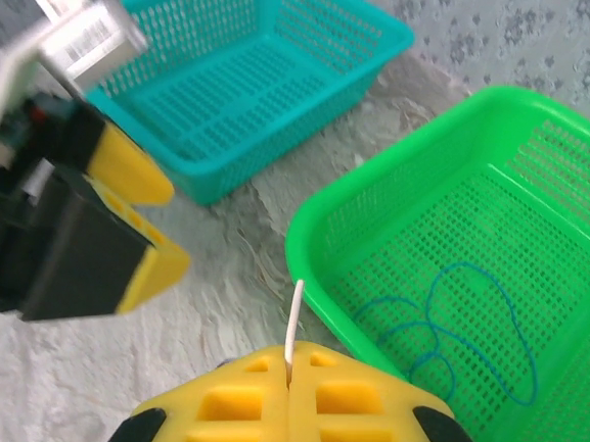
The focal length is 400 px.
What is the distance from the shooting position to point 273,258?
0.396 metres

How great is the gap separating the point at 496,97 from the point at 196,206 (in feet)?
1.129

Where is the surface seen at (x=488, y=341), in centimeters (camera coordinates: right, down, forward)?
(17.7, 11.0, 37.1)

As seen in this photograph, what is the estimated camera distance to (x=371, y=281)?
15.39 inches

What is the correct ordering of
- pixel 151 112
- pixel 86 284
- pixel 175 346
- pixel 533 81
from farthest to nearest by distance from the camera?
1. pixel 533 81
2. pixel 151 112
3. pixel 175 346
4. pixel 86 284

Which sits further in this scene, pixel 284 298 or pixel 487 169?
pixel 487 169

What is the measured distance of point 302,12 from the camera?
1.805ft

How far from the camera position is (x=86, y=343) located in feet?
1.074

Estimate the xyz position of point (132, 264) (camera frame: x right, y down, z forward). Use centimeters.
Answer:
(-6.6, 1.8, 16.0)

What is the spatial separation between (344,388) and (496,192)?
0.476m

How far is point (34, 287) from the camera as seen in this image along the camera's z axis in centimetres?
15.2

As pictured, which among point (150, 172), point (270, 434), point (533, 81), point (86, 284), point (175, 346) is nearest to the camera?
point (270, 434)

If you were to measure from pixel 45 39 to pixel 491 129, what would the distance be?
0.446 m

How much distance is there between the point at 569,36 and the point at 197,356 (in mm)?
568

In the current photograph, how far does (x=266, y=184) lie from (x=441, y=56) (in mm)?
394

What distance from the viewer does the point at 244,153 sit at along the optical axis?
13.10 inches

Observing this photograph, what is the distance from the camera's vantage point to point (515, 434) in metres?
0.321

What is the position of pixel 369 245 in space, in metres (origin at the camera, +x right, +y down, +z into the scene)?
(0.076, 0.025, 0.411)

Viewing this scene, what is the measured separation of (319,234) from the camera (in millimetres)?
332

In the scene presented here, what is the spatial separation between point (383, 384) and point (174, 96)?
0.500 meters

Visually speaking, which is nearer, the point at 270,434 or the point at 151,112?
the point at 270,434

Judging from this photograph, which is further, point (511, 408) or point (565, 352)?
point (565, 352)

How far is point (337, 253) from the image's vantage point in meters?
0.386
